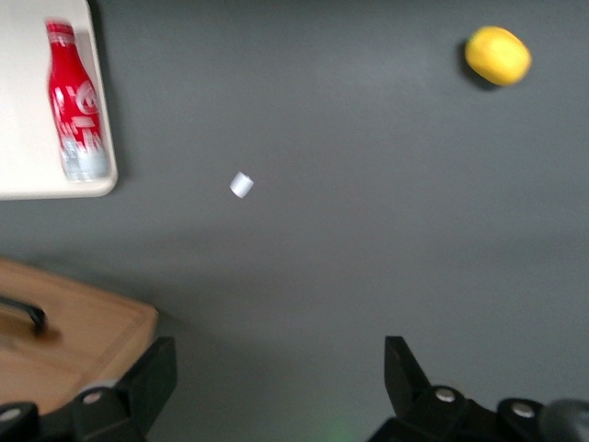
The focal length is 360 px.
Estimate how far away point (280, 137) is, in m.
0.497
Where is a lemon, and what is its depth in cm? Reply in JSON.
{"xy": [498, 54], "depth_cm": 43.4}
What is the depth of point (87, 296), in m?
0.470
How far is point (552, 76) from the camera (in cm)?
48.0
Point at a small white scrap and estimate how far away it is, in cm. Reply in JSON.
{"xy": [240, 184], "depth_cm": 51.1}
